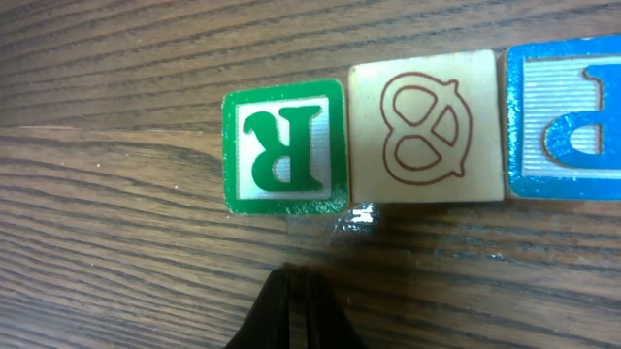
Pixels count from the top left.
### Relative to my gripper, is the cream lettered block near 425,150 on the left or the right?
right

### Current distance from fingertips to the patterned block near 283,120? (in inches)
2.1 in

